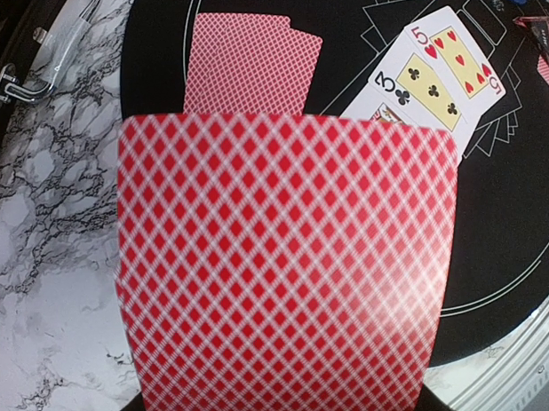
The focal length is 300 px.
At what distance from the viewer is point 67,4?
0.534ft

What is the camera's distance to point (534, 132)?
0.635 feet

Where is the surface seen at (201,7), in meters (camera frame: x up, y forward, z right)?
(0.136, 0.171, -0.051)

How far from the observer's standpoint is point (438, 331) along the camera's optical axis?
194 mm

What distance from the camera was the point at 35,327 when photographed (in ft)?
0.571

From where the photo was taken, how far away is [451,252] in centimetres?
19.1

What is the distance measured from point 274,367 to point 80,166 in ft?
0.613

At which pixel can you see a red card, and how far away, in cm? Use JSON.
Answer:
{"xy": [283, 261], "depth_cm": 5.1}

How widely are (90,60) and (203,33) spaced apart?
0.279 feet

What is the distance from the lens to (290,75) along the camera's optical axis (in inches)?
6.98

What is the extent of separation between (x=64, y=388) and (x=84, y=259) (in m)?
0.126

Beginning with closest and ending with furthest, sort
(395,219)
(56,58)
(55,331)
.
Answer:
(395,219) → (56,58) → (55,331)

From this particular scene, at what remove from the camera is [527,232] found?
7.75 inches

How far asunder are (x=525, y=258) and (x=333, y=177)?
264 mm

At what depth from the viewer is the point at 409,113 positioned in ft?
0.603

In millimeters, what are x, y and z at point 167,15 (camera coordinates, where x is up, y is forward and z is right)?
(131, 170, -74)

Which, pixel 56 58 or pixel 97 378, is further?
pixel 97 378

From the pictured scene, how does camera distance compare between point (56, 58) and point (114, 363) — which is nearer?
point (56, 58)
